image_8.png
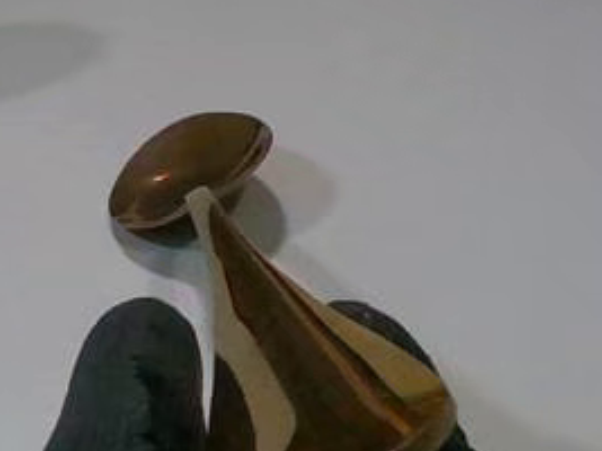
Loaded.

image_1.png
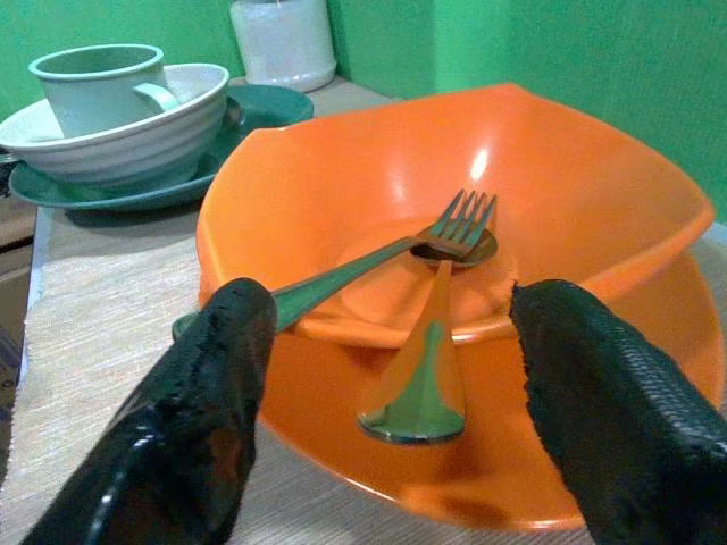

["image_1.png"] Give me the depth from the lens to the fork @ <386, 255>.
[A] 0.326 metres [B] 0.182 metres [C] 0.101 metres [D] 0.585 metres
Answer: B
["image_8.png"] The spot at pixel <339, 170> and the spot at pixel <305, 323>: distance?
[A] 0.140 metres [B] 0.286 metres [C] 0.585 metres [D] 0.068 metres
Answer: A
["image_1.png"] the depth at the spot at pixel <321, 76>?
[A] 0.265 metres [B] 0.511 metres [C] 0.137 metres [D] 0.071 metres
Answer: B
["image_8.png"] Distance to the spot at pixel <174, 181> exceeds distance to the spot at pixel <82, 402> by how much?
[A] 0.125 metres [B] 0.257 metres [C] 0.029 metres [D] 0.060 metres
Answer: A
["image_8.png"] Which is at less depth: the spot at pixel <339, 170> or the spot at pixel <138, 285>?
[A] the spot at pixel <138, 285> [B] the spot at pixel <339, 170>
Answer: A
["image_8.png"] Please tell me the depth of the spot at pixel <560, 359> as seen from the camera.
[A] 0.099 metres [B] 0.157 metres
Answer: B
